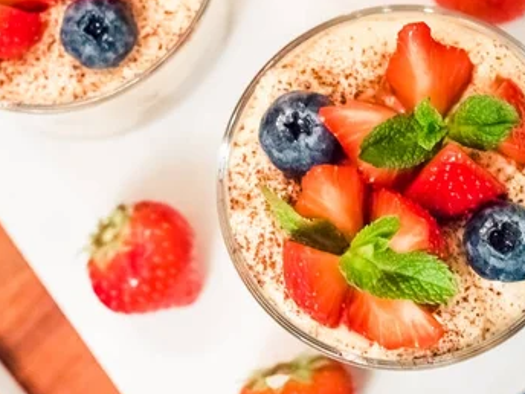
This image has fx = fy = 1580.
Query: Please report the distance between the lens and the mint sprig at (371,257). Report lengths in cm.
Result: 32.6 centimeters
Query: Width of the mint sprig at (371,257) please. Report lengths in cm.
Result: 1.6 centimeters
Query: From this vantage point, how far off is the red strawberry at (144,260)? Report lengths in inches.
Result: 15.0 inches
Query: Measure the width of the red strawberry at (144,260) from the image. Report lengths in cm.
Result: 2.6 centimeters
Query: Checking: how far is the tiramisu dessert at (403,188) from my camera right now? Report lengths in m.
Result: 0.343 meters
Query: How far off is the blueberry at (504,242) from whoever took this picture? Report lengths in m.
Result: 0.327 meters
